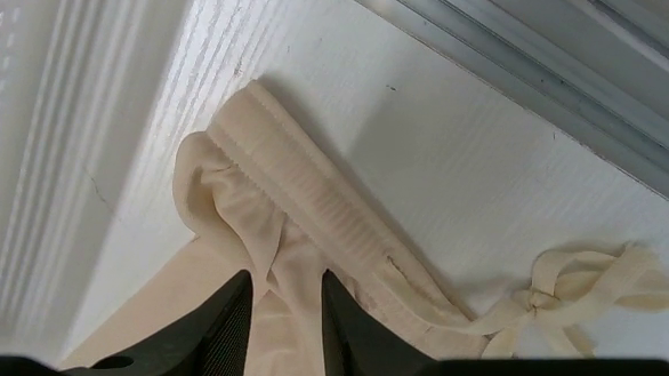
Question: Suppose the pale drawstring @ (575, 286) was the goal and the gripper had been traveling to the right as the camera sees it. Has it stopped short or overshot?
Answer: stopped short

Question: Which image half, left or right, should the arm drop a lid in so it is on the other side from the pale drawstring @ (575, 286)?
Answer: left

